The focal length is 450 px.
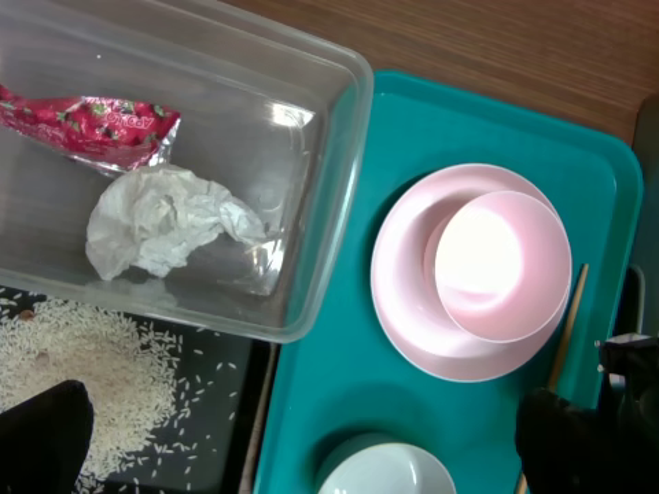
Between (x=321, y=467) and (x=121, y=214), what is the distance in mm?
260

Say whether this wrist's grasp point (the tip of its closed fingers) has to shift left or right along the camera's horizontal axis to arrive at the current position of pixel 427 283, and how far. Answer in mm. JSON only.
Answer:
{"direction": "right", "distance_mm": 89}

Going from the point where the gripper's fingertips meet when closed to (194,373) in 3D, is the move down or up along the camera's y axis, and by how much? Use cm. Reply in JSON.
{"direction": "down", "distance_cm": 6.9}

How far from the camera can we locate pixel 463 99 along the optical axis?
0.392m

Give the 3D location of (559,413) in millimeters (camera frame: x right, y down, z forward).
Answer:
(42, 31, 84)

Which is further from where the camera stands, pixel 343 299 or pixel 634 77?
pixel 634 77

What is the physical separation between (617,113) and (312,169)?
30.8cm

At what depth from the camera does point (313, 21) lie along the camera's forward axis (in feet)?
1.227

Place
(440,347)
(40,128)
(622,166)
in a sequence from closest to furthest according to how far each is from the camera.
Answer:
(40,128) → (440,347) → (622,166)

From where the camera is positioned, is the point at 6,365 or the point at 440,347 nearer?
the point at 6,365

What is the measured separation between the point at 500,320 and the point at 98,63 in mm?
392

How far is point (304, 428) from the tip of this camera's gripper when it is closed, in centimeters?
30.8

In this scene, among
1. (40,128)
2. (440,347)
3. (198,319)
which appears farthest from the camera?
(440,347)

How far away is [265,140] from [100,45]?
144 millimetres

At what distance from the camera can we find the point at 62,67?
32.7 centimetres

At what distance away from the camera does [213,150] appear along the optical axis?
356 mm

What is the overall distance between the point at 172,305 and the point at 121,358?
9.7 cm

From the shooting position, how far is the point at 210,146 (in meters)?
0.355

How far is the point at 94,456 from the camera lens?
340 mm

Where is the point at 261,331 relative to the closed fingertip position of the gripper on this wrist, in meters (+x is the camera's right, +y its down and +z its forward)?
(-0.036, 0.017, 0.174)

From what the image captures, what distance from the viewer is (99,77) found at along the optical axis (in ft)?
1.095

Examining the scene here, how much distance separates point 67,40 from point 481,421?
472mm

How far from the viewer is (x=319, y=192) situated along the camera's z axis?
0.354 meters

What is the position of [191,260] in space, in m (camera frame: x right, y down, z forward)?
(-0.111, 0.010, 0.352)

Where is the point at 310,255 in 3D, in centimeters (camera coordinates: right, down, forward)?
(-1.3, 0.6, 30.3)

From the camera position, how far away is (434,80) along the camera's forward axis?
399mm
